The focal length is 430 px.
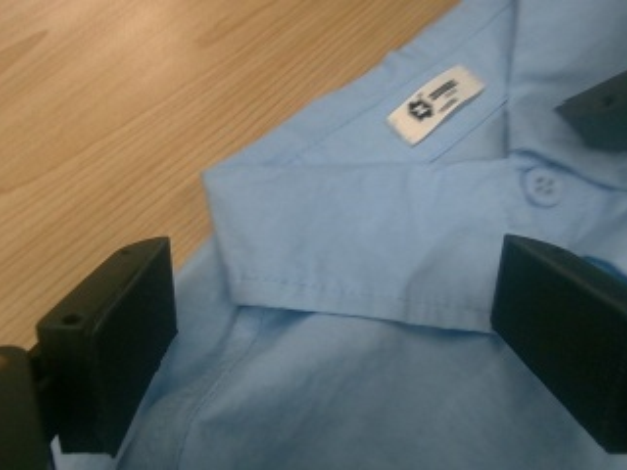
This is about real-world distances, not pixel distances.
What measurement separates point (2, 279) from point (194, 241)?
0.188 feet

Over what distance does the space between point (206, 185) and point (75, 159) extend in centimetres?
6.8

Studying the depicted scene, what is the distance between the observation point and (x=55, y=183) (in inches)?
5.26

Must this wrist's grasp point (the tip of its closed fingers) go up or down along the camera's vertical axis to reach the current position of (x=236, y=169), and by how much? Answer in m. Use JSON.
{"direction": "up", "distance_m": 0.022}

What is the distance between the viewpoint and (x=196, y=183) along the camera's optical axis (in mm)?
136

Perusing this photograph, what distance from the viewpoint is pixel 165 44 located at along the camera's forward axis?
16.2 cm

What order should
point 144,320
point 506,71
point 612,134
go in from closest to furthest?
point 144,320, point 612,134, point 506,71

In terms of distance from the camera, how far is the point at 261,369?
86 millimetres

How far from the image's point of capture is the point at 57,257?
0.403ft

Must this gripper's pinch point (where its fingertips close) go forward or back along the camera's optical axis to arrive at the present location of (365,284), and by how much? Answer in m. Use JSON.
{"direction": "back", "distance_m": 0.020}

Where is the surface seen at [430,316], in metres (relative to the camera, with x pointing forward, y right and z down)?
(0.092, 0.025, 0.017)

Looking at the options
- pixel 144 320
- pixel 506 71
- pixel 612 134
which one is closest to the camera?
pixel 144 320

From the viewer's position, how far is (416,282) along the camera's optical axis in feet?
0.311

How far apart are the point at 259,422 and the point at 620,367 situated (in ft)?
0.201

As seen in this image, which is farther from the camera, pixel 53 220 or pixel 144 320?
pixel 53 220

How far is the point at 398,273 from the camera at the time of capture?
9.5cm

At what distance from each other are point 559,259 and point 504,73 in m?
0.069

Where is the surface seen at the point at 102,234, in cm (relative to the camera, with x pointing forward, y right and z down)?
(12.7, -6.5, 0.0)

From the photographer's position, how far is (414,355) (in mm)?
91

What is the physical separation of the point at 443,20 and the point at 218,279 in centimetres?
11.8

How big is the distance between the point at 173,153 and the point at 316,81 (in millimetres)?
59

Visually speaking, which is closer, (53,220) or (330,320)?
(330,320)

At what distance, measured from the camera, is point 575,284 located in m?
0.072

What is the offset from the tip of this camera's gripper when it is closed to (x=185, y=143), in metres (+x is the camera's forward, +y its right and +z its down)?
(0.030, -0.047, -0.038)

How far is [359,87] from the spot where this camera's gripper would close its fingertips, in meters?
0.051

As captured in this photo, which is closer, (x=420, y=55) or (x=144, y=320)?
(x=144, y=320)

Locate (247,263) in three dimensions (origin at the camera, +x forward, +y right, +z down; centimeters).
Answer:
(9.3, -1.5, 0.6)
